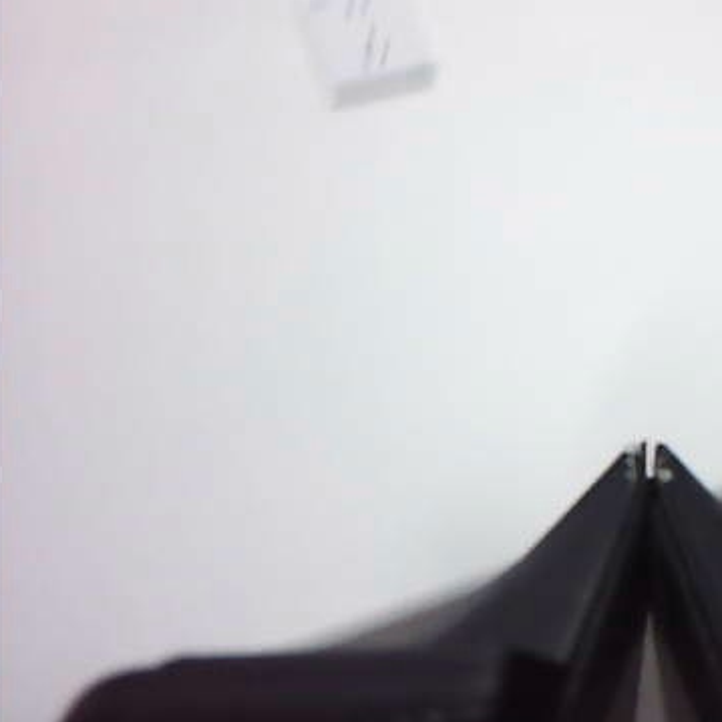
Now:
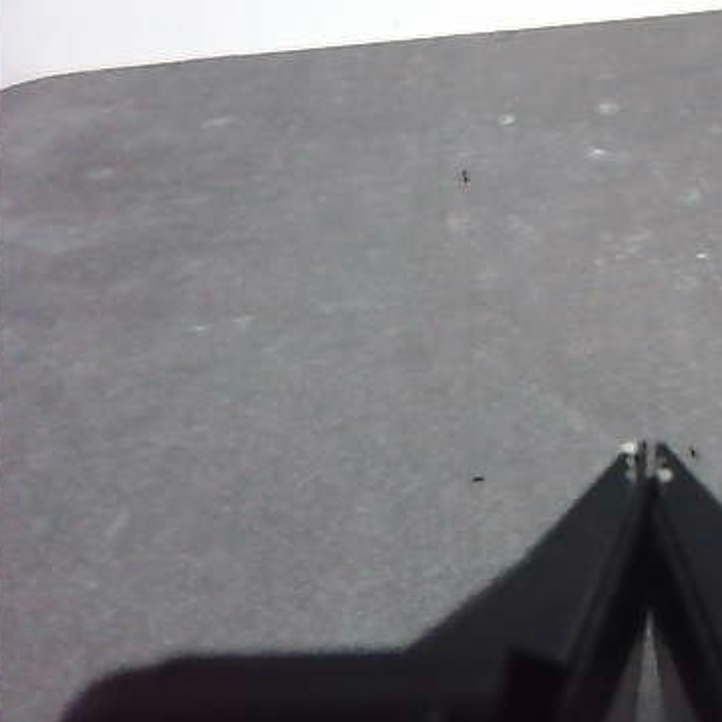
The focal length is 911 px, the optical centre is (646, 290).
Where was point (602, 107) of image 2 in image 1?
hidden
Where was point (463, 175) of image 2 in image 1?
out of view
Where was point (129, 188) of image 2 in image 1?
out of view
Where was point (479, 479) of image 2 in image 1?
out of view
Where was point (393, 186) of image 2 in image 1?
out of view
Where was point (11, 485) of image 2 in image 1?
out of view
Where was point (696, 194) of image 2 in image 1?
out of view
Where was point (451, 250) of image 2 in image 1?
out of view
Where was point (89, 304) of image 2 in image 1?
out of view
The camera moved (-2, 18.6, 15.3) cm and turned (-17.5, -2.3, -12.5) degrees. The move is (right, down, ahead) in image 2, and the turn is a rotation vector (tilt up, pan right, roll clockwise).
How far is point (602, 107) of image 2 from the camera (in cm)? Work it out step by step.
In image 1: hidden, so can't triangulate
Depth ≈ 59.5 cm
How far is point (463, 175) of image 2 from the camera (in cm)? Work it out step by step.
In image 1: out of view, so can't triangulate
Depth ≈ 51.5 cm
